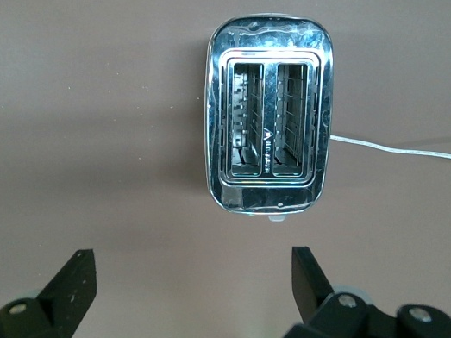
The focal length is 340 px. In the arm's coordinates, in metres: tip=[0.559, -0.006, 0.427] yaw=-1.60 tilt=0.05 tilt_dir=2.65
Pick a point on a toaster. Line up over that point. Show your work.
Toaster: at (270, 125)
Going straight down, the gripper lands at: (209, 147)
Error right in the image ≈ 0.074 m
Error up in the image ≈ 0.026 m
Image right, in the arm's axes = (cos(yaw), sin(yaw)) = (cos(-1.60), sin(-1.60)) = (-0.029, -1.000)
Image up, in the arm's axes = (-sin(yaw), cos(yaw)) = (1.000, -0.029)
Move = error right · image right + error up · image up = 0.074 · (-0.029, -1.000) + 0.026 · (1.000, -0.029) = (0.024, -0.075) m
New position = tip + move = (0.559, -0.006) + (0.024, -0.075) = (0.583, -0.081) m
Distance to move = √(0.024² + (-0.075)²) = 0.079 m
Lined up to begin with (within 0.02 m)? 0.079 ≥ 0.02, so no
